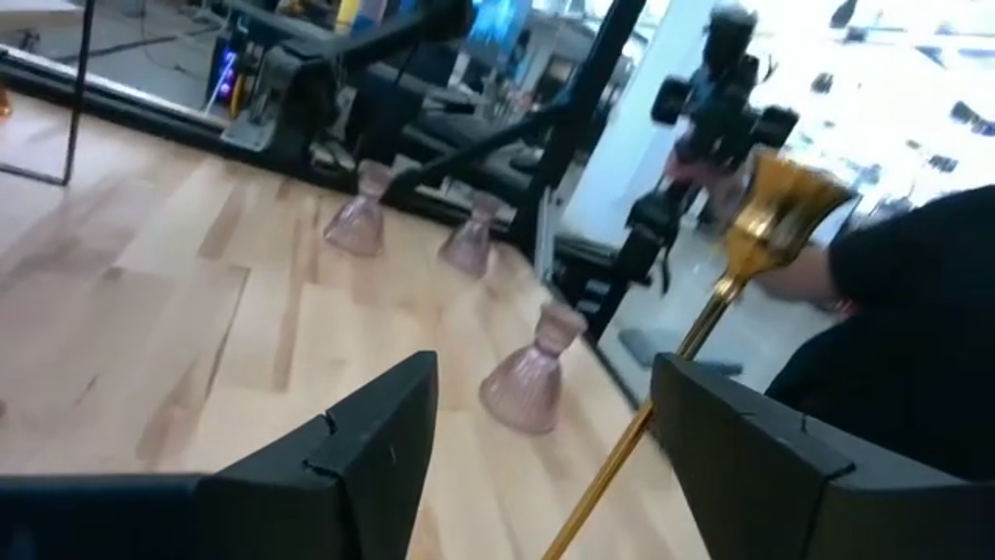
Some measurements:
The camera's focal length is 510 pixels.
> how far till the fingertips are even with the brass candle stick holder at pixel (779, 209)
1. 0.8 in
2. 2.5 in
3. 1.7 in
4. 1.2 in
3
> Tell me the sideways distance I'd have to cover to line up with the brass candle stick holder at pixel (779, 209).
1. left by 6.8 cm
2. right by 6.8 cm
2
